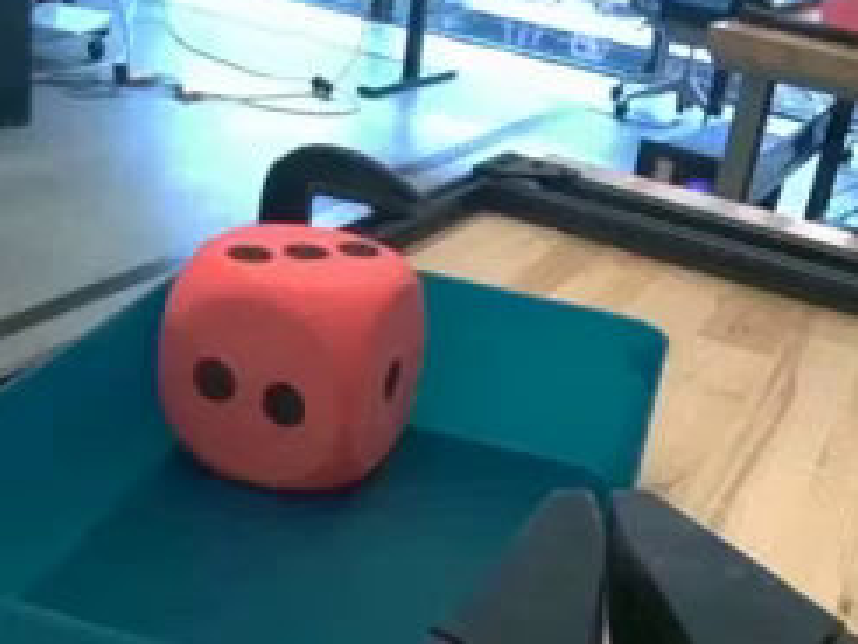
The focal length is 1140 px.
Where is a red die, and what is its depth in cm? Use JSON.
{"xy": [295, 306], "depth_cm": 39.2}
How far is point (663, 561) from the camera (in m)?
0.088
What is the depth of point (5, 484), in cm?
33.8
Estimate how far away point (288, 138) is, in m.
3.918
